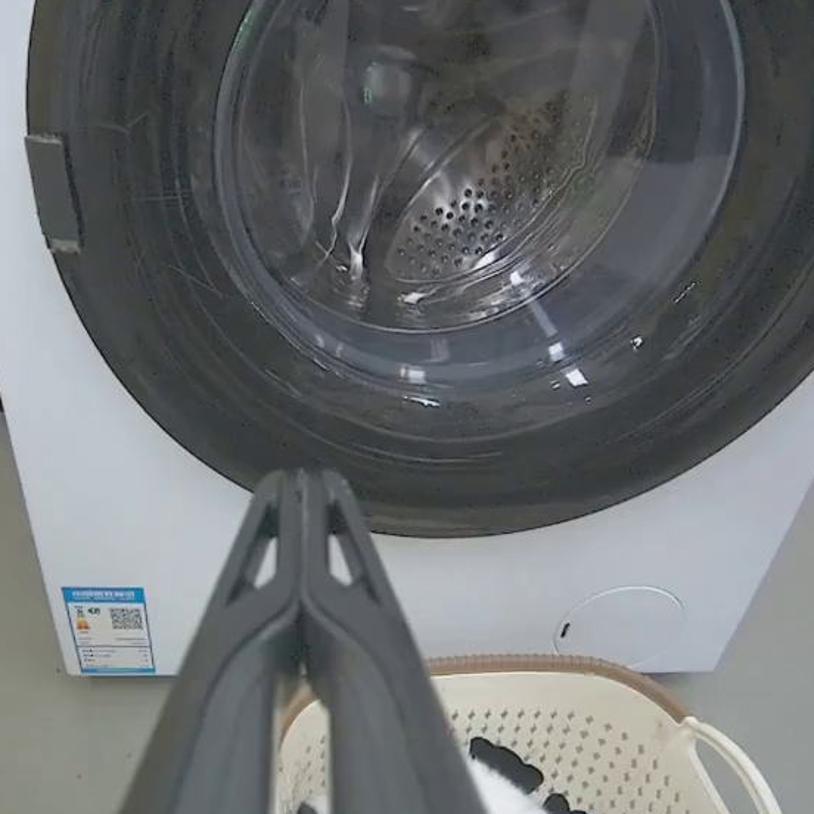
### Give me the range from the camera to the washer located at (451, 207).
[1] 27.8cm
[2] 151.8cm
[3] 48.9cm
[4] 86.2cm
[3] 48.9cm

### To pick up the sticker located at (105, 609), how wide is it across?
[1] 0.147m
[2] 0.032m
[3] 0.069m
[3] 0.069m

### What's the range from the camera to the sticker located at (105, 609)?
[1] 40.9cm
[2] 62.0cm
[2] 62.0cm

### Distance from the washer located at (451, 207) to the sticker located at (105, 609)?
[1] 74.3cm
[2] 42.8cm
[2] 42.8cm

